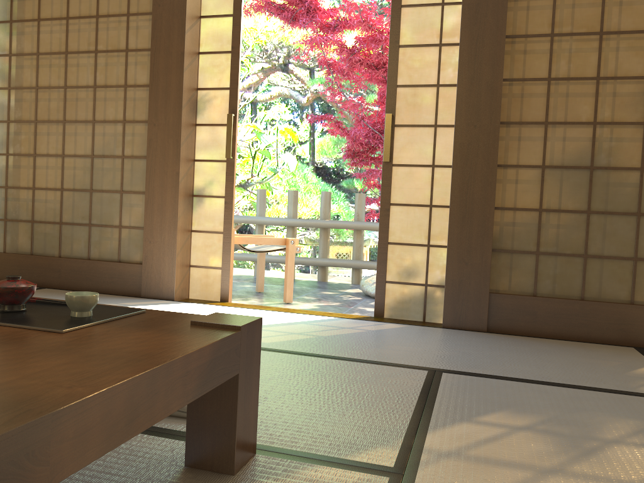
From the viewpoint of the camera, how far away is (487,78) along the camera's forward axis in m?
3.20

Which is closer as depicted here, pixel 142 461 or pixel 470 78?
pixel 142 461

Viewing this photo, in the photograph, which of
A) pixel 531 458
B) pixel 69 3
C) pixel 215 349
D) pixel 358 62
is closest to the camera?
pixel 215 349

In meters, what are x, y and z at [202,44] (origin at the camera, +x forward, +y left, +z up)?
(3.91, 0.83, 1.38)

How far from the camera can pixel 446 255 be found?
10.8 feet

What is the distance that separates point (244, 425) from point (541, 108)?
2666 millimetres

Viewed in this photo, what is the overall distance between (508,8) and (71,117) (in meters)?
3.08

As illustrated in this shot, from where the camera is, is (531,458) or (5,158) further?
(5,158)

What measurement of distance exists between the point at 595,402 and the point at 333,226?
438 centimetres

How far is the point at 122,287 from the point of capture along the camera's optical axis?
395 centimetres

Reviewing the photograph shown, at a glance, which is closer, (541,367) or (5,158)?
(541,367)

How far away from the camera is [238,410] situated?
1285mm

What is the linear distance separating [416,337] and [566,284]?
0.97 meters

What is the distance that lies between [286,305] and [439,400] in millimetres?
2662

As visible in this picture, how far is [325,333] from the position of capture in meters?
2.96

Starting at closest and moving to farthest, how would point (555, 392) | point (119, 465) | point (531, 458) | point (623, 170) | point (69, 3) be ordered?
point (119, 465)
point (531, 458)
point (555, 392)
point (623, 170)
point (69, 3)

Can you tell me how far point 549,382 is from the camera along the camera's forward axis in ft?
7.31

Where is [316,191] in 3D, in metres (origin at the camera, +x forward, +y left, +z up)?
(9.85, 0.11, 0.88)

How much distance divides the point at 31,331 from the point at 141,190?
9.57 feet

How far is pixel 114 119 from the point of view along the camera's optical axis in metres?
3.99

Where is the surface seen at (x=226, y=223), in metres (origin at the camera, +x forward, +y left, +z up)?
(3.88, 0.66, 0.12)

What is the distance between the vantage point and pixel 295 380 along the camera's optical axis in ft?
6.78

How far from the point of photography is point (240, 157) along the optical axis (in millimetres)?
9749
